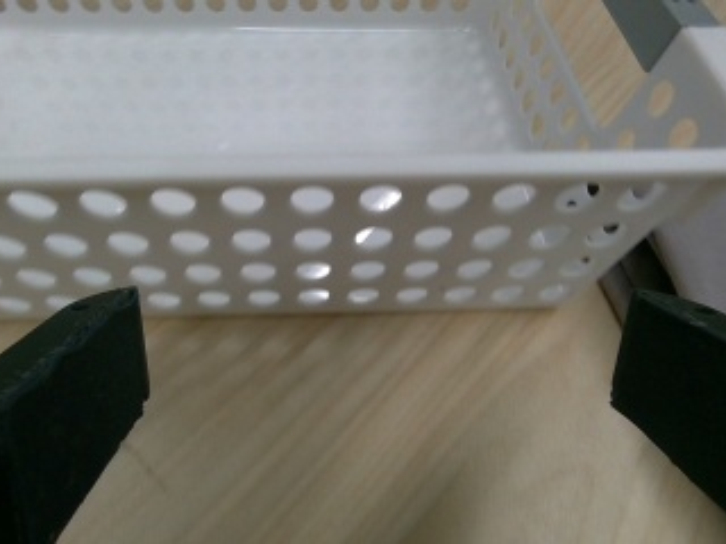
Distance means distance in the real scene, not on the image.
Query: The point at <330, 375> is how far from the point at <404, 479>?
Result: 36mm
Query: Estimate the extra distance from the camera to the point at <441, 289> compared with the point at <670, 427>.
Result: 66mm
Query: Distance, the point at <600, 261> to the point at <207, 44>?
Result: 201mm
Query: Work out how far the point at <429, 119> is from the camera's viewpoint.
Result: 214mm
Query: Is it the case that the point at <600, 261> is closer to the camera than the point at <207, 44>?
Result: yes
